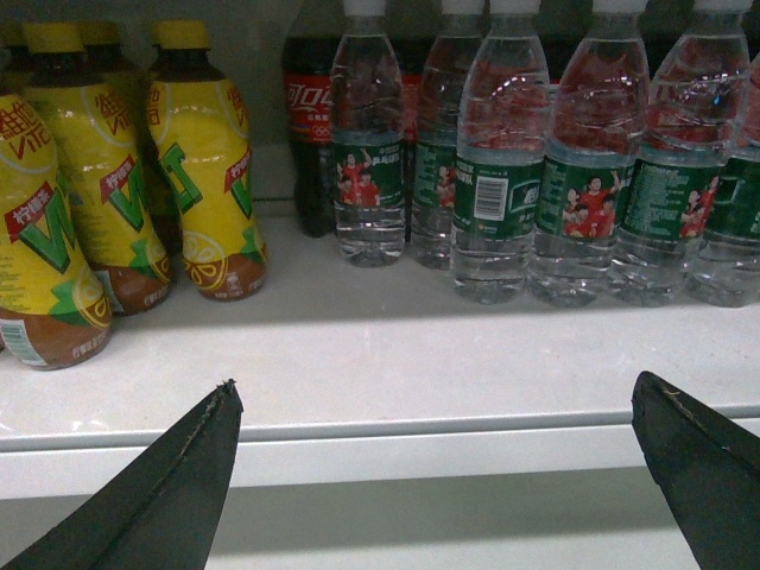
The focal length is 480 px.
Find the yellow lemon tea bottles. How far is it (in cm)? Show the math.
Position in the image: (202, 166)
Edges: (164, 169), (250, 148)
Span in the image = sqrt((250 - 164)^2 + (169 - 148)^2) = 89 px
Real span ≈ 6.2 cm
Depth = focal length * real span / span in the image = 480 * 6.2 / 89 = 33.4 cm
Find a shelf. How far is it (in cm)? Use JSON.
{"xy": [355, 356], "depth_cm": 33.7}
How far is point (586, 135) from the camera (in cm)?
31.8
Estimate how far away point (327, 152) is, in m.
0.443
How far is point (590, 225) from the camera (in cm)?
34.3
